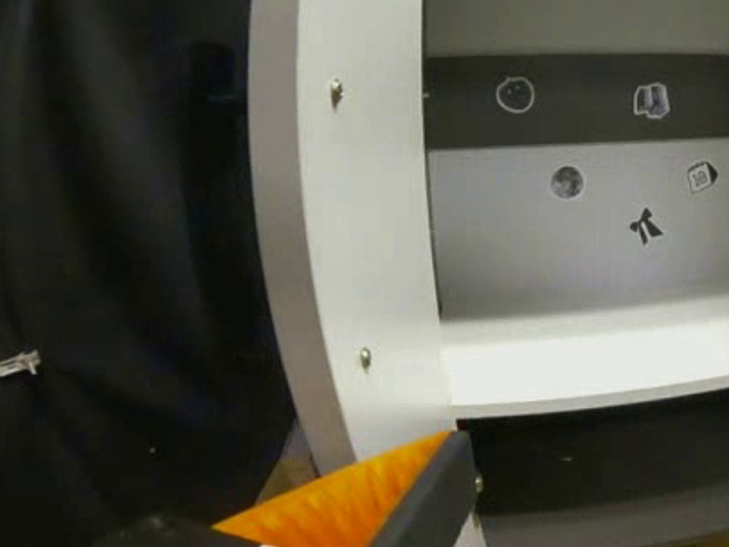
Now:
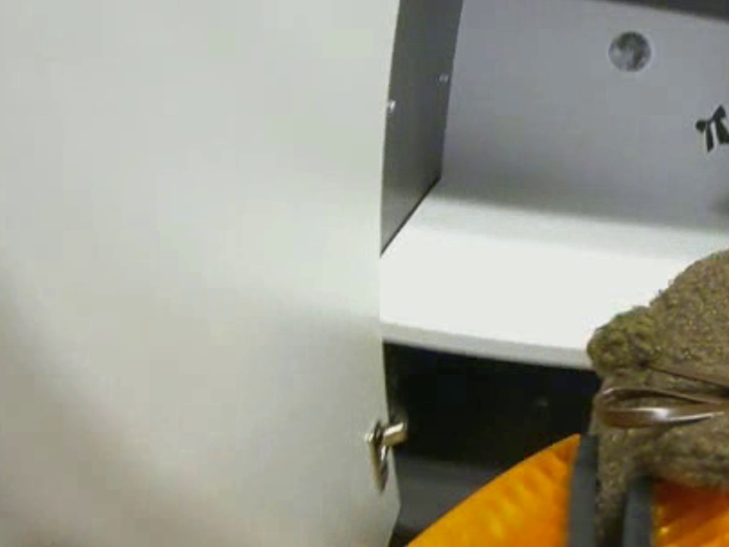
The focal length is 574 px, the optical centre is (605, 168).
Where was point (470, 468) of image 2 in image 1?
[537, 514]
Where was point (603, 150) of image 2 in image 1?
[566, 257]
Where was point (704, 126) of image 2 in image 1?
[637, 226]
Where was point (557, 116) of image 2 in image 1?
[524, 238]
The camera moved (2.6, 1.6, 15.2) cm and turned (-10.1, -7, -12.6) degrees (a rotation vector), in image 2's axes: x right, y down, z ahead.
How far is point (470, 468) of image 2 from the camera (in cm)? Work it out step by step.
In image 1: (537, 514)
Lens distortion: too large to triangulate
Depth ≈ 37.6 cm
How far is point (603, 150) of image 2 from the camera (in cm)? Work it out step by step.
In image 1: (566, 257)
Lens distortion: too large to triangulate
Depth ≈ 52.6 cm
